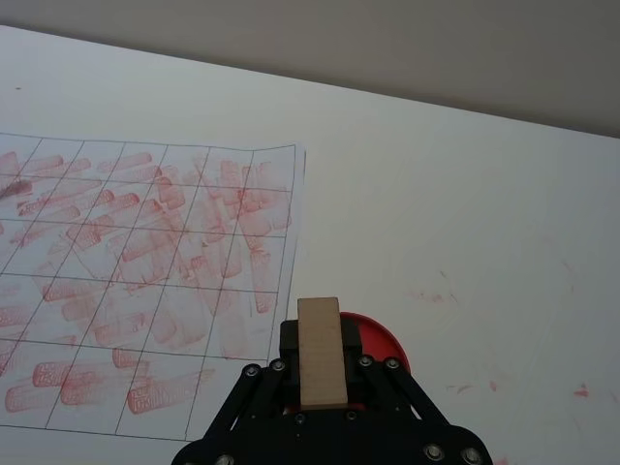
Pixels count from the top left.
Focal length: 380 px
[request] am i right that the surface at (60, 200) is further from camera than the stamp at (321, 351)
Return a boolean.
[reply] True
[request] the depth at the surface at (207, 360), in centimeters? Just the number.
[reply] 19.4
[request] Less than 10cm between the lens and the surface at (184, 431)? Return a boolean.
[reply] False
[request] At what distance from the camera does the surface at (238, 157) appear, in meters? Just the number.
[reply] 0.277
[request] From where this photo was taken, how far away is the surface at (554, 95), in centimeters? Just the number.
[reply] 31.6
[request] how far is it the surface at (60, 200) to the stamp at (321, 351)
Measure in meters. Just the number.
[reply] 0.213
